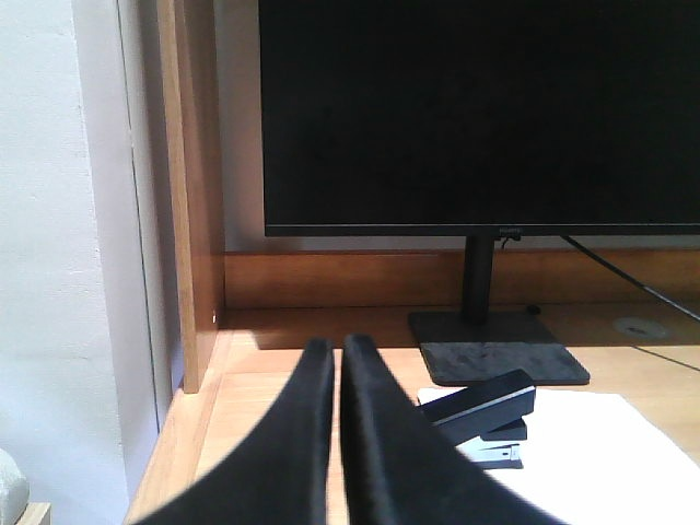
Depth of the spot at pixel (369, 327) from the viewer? About 72.5 cm
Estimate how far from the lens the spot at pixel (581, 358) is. About 64.8 cm
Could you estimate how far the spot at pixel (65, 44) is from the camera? About 45.7 cm
